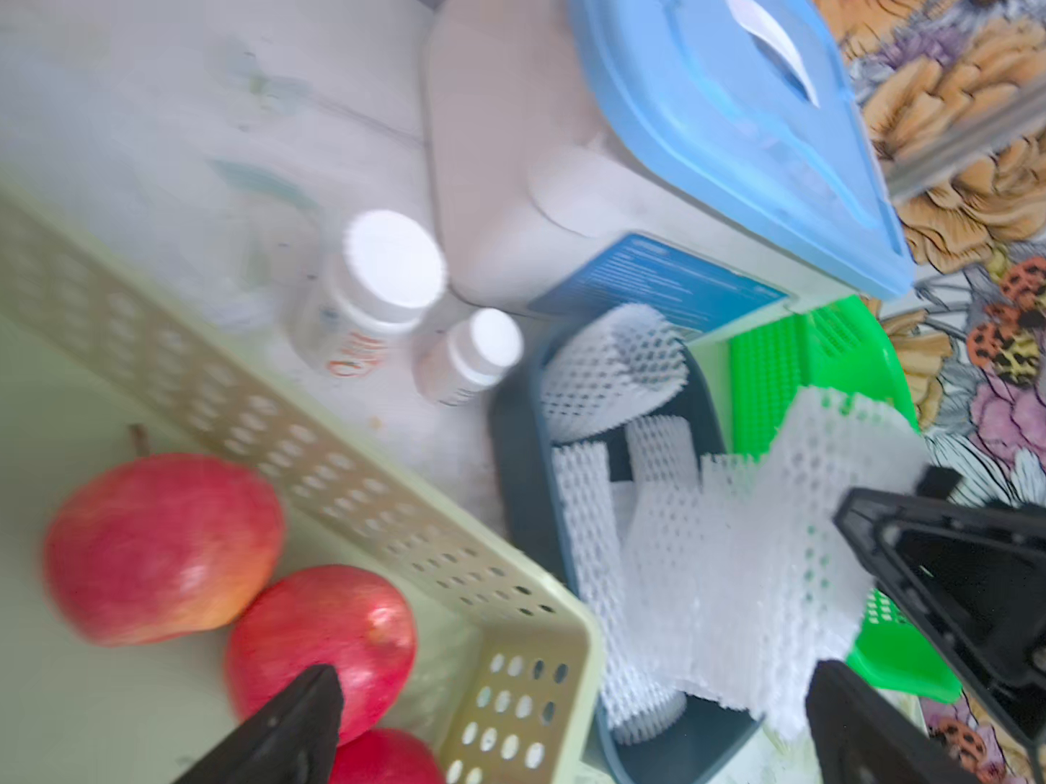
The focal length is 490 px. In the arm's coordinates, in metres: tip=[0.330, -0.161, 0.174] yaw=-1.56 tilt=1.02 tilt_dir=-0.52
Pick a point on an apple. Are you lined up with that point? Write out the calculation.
Apple: at (165, 538)
Spot straight below the gripper: (384, 656)
Gap right in the picture ≈ -0.069 m
Gap up in the picture ≈ 0.034 m
Picture right, in the arm's axes = (cos(yaw), sin(yaw)) = (cos(-1.56), sin(-1.56)) = (0.011, -1.000)
Picture up, in the arm's axes = (-sin(yaw), cos(yaw)) = (1.000, 0.011)
Move = gap right × picture right + gap up × picture up = -0.069 × (0.011, -1.000) + 0.034 × (1.000, 0.011) = (0.033, 0.069) m
Goal = tip + move = (0.330, -0.161) + (0.033, 0.069) = (0.363, -0.092) m
Length of the move = √(0.033² + 0.069²) = 0.076 m
Lined up (within 0.02 m)? 0.076 ≥ 0.02, so no
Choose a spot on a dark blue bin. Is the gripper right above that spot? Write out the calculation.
Dark blue bin: at (660, 769)
Spot straight below the gripper: (384, 656)
Gap right in the picture ≈ 0.155 m
Gap up in the picture ≈ -0.059 m
Picture right, in the arm's axes = (cos(yaw), sin(yaw)) = (cos(-1.56), sin(-1.56)) = (0.011, -1.000)
Picture up, in the arm's axes = (-sin(yaw), cos(yaw)) = (1.000, 0.011)
Move = gap right × picture right + gap up × picture up = 0.155 × (0.011, -1.000) + (-0.059) × (1.000, 0.011) = (-0.057, -0.156) m
Goal = tip + move = (0.330, -0.161) + (-0.057, -0.156) = (0.273, -0.317) m
Length of the move = √((-0.057)² + (-0.156)²) = 0.166 m
Lined up (within 0.02 m)? 0.166 ≥ 0.02, so no
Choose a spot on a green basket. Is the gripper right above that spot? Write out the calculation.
Green basket: at (770, 370)
Spot straight below the gripper: (384, 656)
Gap right in the picture ≈ 0.332 m
Gap up in the picture ≈ 0.212 m
Picture right, in the arm's axes = (cos(yaw), sin(yaw)) = (cos(-1.56), sin(-1.56)) = (0.011, -1.000)
Picture up, in the arm's axes = (-sin(yaw), cos(yaw)) = (1.000, 0.011)
Move = gap right × picture right + gap up × picture up = 0.332 × (0.011, -1.000) + 0.212 × (1.000, 0.011) = (0.216, -0.330) m
Goal = tip + move = (0.330, -0.161) + (0.216, -0.330) = (0.546, -0.491) m
Length of the move = √(0.216² + (-0.330)²) = 0.394 m
Lined up (within 0.02 m)? 0.394 ≥ 0.02, so no
